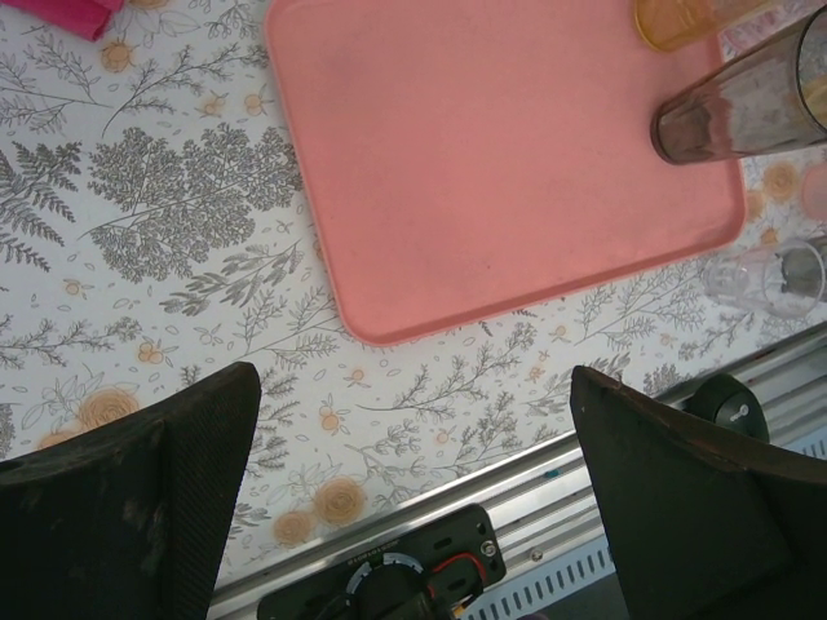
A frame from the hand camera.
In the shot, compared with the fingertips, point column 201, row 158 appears higher.
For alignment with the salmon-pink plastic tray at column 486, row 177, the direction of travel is right.
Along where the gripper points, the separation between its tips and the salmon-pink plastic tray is 26.3 cm.
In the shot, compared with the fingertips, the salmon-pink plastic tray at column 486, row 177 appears higher.
